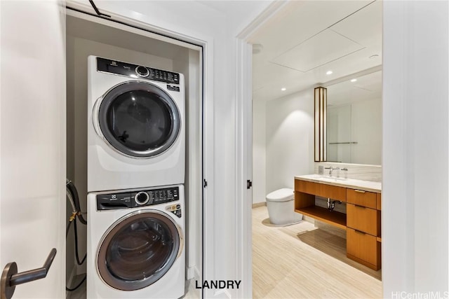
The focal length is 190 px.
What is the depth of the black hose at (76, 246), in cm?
155.8
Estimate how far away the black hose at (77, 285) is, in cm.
157.0
